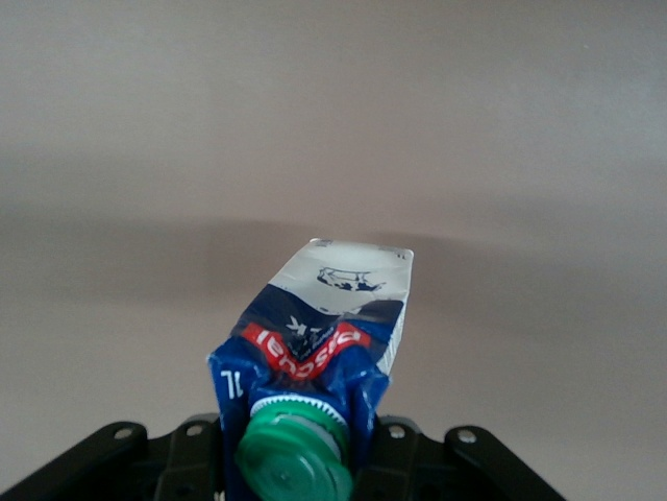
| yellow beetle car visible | No. |
| pixel x=201, y=333 distance to camera (centimetres) | 48 |
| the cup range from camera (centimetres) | Not in view. |
| larger camera distance the green cap or pixel x=250, y=138 | pixel x=250, y=138 |
| Euclidean pixel x=161, y=460–pixel x=568, y=461 (centimetres) | 60 |
